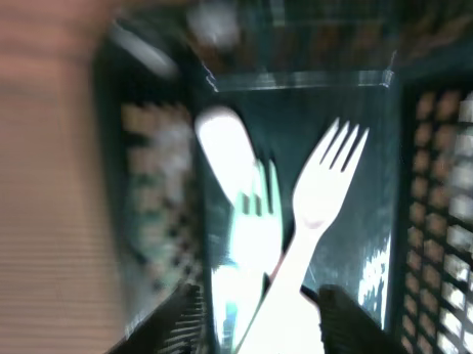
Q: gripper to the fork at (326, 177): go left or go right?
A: right
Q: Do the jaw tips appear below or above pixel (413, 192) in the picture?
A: below
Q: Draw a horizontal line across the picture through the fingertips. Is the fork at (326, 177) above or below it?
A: above
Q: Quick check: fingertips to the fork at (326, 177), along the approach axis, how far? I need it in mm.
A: 86
